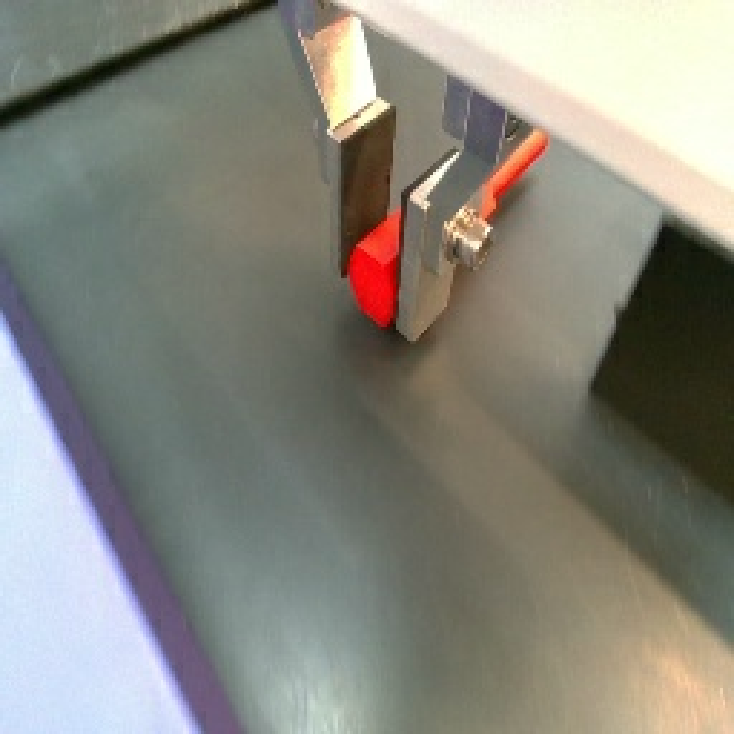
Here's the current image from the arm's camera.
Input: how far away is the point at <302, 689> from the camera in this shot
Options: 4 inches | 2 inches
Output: 4 inches
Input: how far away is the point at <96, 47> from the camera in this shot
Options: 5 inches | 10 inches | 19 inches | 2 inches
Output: 10 inches
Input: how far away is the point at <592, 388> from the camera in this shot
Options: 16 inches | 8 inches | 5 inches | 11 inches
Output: 5 inches
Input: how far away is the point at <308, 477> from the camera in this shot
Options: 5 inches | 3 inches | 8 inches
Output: 5 inches
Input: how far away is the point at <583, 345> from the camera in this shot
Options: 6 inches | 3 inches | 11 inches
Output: 6 inches
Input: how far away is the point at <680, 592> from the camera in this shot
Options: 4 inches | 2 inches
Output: 4 inches
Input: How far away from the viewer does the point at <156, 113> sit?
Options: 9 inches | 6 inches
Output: 9 inches
